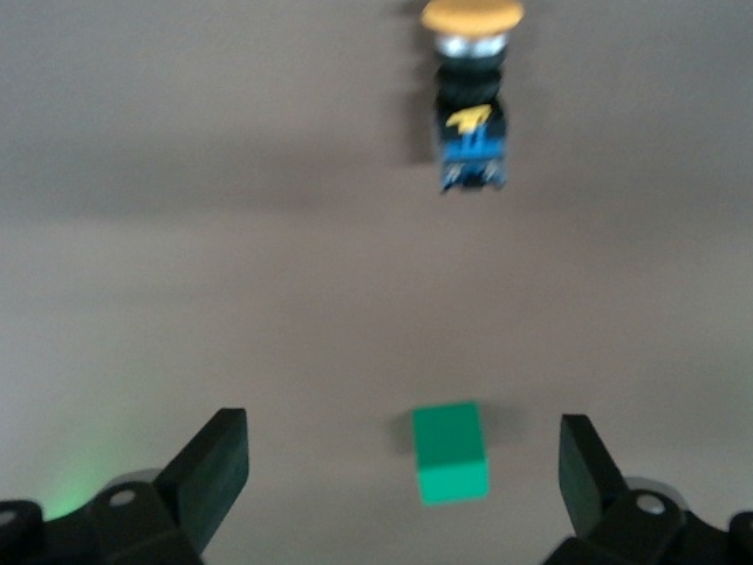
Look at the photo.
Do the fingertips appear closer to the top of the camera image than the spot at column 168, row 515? yes
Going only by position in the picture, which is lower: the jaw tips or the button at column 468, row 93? the jaw tips
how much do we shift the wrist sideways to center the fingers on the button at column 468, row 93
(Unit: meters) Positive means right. +0.023
